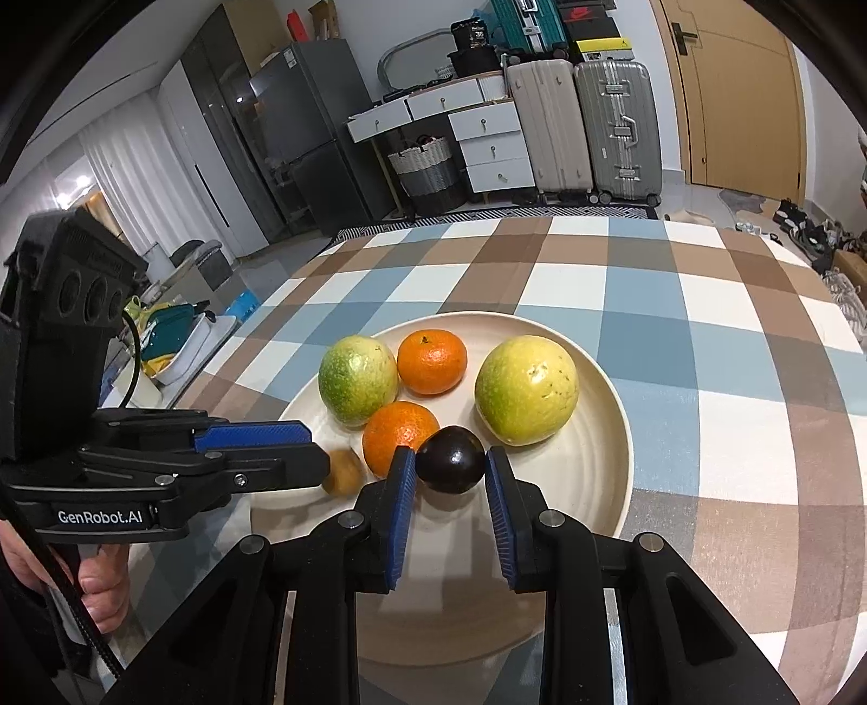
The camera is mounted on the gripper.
Query: As seen in the frame, should the green fruit near (528,378) be carried up or down to reach the plate near (453,608)?
Result: down
Query: Assess: is the green fruit near (528,378) too wide for a finger spread of 4 inches? (yes/no)
Result: no
